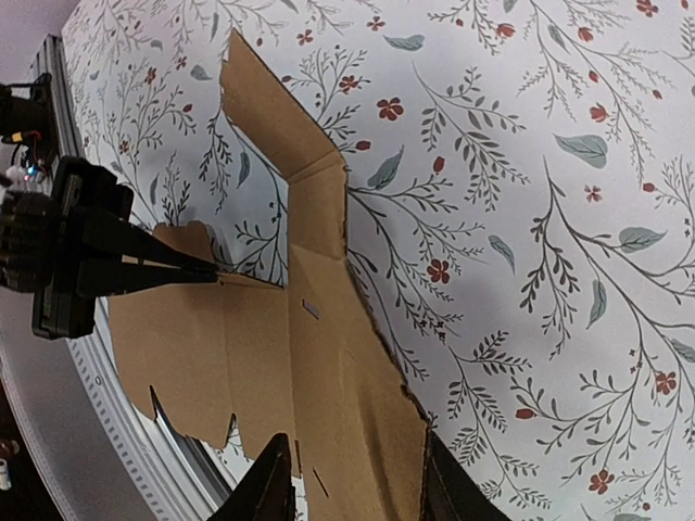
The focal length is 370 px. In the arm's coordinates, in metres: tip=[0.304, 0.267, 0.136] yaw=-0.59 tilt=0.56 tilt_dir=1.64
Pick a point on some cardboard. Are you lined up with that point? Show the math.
Cardboard: pixel (293, 360)
Going straight down, the gripper lands at: (430, 346)
Gap right in the picture ≈ -0.088 m
Gap up in the picture ≈ -0.013 m
Picture right, in the arm's axes = (cos(yaw), sin(yaw)) = (cos(-0.59), sin(-0.59)) = (0.831, -0.556)
Picture up, in the arm's axes = (-sin(yaw), cos(yaw)) = (0.556, 0.831)
Move = gap right * picture right + gap up * picture up = -0.088 * (0.831, -0.556) + (-0.013) * (0.556, 0.831) = (-0.080, 0.038) m
Goal = tip + move = (0.304, 0.267) + (-0.080, 0.038) = (0.224, 0.305) m
Distance to move = sqrt((-0.080)^2 + 0.038^2) = 0.089 m
Lined up (within 0.02 m)? 0.089 >= 0.02, so no
